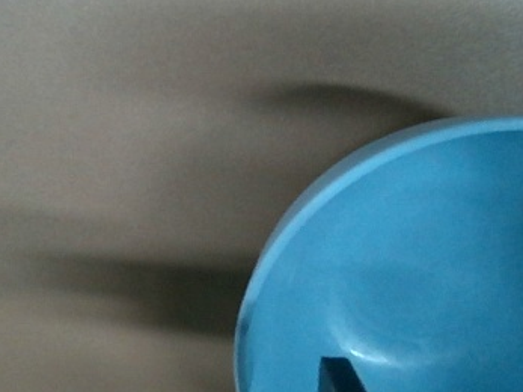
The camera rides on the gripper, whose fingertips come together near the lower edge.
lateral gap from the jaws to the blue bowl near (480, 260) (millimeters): 106 right
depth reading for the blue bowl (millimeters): 193
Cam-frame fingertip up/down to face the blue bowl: up
